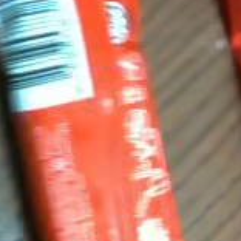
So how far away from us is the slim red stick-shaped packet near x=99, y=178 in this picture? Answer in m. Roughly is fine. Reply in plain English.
The z-distance from the camera to the slim red stick-shaped packet near x=99, y=178 is 0.10 metres.
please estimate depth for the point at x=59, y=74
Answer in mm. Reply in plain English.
The estimated depth of the point at x=59, y=74 from the camera is 93 millimetres.
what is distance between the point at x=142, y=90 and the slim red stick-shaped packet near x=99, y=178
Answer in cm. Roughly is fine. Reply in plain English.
From the point at x=142, y=90 to the slim red stick-shaped packet near x=99, y=178 it is 2 centimetres.
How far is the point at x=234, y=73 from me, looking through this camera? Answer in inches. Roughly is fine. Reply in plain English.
Looking through the camera, the point at x=234, y=73 is about 5 inches away.
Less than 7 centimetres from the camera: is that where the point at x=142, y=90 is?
No.
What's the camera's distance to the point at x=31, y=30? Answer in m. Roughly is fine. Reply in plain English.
The distance from the camera to the point at x=31, y=30 is 0.09 metres.
